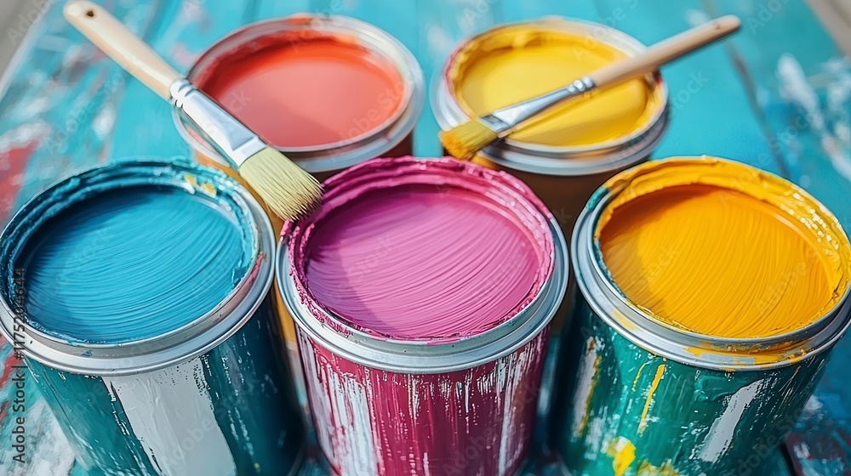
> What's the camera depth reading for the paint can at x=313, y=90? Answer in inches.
around 19.5 in
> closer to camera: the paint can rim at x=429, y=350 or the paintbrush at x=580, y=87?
the paint can rim
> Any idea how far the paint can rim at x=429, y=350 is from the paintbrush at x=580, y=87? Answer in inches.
around 6.1 in
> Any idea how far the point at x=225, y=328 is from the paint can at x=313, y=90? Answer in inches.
around 5.8 in
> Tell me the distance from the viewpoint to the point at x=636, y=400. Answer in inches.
around 16.2 in
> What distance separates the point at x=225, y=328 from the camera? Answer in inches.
around 15.5 in
